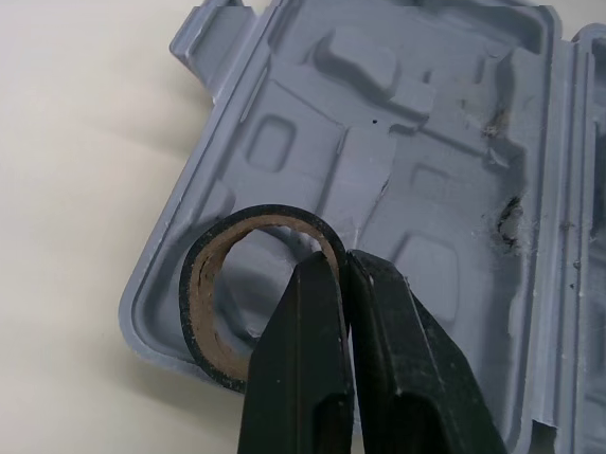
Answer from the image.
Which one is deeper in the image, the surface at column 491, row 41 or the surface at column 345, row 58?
the surface at column 491, row 41
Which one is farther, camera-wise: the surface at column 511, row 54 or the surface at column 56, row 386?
the surface at column 511, row 54
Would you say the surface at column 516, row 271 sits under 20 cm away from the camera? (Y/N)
Y
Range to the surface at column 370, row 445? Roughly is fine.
approx. 7 cm
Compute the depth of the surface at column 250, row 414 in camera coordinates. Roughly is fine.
approx. 6 cm
